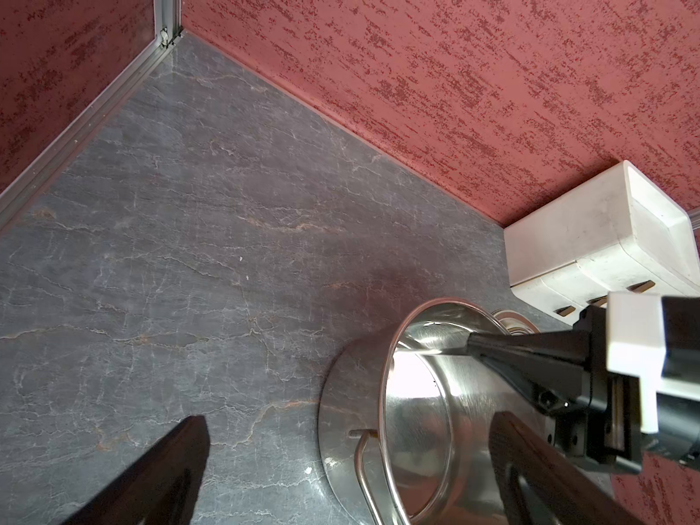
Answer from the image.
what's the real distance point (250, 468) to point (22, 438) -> 8.4in
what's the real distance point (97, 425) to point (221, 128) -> 16.6in
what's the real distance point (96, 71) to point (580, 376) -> 27.0in
